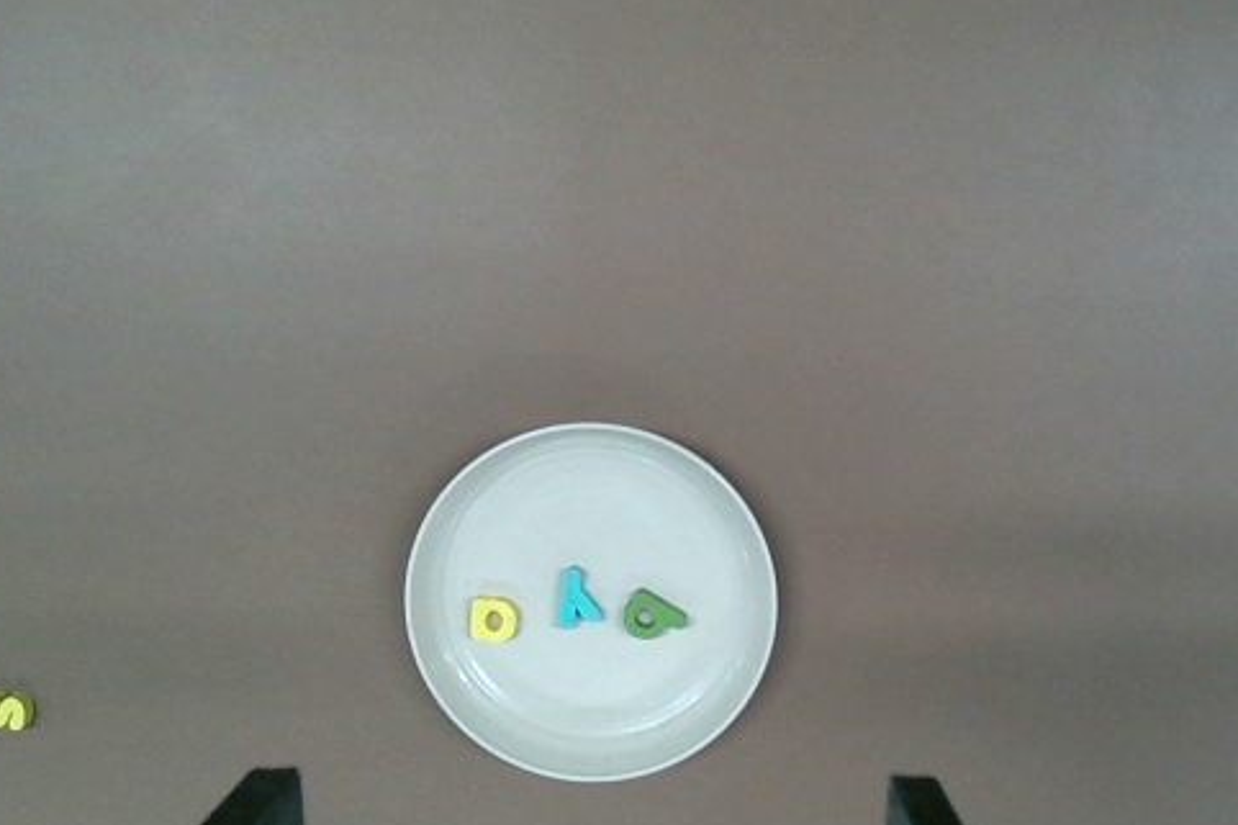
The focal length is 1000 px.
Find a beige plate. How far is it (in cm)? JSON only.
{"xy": [592, 512], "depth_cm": 54.3}
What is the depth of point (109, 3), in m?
0.516
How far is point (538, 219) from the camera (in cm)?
52.6
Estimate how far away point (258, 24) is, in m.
0.516
